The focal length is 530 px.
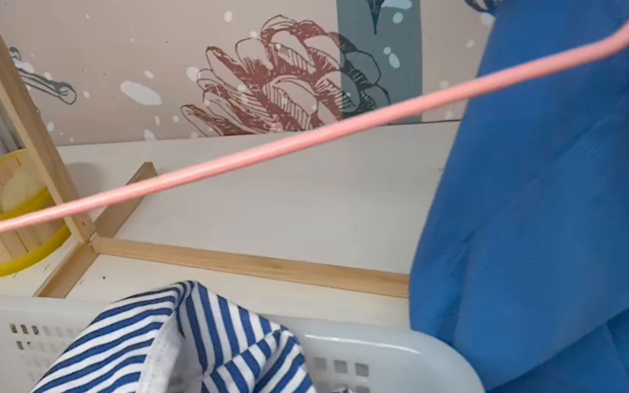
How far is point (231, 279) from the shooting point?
0.481m

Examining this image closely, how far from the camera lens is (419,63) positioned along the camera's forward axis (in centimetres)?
66.8

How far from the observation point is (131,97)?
0.757 metres

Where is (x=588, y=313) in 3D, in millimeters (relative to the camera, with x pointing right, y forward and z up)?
(106, 251, -47)

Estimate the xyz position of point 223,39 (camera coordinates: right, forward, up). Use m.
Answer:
(-0.119, 0.695, 0.182)

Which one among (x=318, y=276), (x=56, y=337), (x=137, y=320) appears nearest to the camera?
(x=137, y=320)

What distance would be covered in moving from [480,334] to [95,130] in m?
0.685

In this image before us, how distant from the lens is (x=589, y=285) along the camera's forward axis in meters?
0.242

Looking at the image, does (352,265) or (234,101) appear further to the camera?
(234,101)

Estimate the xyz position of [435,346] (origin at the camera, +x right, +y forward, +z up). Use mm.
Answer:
(54, 268, -67)

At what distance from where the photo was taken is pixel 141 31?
70.8cm

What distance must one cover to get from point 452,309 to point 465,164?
85mm

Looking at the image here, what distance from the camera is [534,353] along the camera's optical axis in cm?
27.3

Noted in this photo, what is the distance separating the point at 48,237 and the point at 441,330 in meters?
0.438

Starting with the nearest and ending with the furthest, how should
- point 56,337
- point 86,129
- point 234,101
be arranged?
point 56,337 → point 234,101 → point 86,129

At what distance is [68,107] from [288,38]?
36.0cm

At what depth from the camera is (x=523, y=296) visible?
25.6 centimetres

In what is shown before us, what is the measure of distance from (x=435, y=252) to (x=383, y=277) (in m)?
0.161

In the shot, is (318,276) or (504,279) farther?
(318,276)

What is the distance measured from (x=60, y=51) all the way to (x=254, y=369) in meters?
0.667

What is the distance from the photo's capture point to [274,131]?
2.399ft

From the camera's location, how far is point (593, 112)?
0.197 metres

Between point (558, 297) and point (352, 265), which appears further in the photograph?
point (352, 265)
